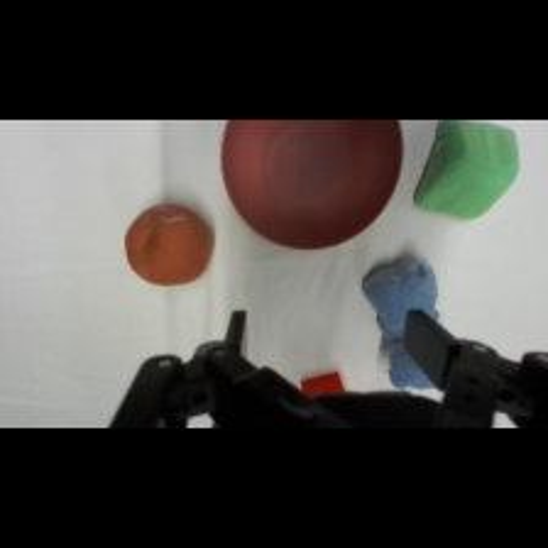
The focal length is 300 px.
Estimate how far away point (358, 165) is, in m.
0.331
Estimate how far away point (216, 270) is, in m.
0.380
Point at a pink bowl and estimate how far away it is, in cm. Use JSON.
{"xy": [311, 179], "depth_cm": 34.5}
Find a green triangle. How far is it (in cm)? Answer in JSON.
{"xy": [466, 167], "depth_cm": 29.3}
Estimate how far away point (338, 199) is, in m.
0.346
